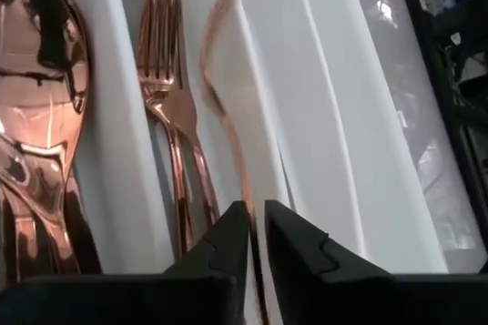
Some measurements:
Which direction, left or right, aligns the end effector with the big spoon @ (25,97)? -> Left
